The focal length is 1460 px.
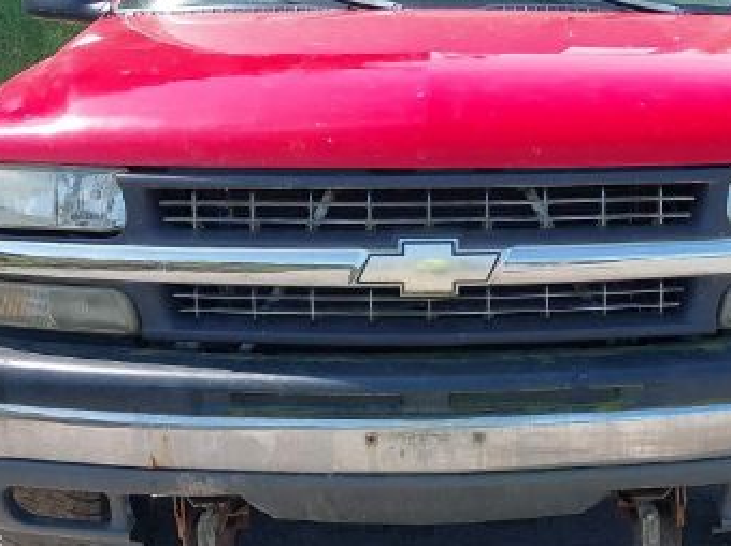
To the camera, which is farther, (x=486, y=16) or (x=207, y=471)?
(x=486, y=16)

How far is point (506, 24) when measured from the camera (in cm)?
352

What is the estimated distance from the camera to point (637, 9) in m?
3.84

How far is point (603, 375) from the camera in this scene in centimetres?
280

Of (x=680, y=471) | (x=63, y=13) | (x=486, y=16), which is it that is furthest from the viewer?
(x=63, y=13)

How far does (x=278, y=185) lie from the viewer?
284 cm

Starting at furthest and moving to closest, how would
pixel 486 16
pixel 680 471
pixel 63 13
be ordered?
pixel 63 13 → pixel 486 16 → pixel 680 471

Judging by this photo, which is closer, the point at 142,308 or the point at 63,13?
the point at 142,308

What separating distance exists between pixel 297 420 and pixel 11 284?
2.22 feet

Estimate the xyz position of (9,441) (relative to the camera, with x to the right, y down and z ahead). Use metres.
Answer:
(-0.70, 0.33, 2.97)

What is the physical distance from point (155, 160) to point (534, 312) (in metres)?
0.80

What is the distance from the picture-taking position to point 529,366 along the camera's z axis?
9.27ft

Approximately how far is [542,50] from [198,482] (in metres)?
1.20

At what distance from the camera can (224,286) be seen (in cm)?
292

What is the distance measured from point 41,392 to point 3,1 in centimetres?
927

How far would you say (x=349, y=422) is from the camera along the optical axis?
9.18 ft

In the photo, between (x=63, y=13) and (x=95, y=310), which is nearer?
(x=95, y=310)

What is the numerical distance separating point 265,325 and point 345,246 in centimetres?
24

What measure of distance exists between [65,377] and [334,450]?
0.55 m

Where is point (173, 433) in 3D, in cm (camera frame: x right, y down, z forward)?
(-36, 30, 285)

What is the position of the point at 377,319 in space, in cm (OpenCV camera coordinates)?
(3, 9, 290)

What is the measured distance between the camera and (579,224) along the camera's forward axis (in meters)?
2.88

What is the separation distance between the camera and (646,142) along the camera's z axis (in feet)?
9.28
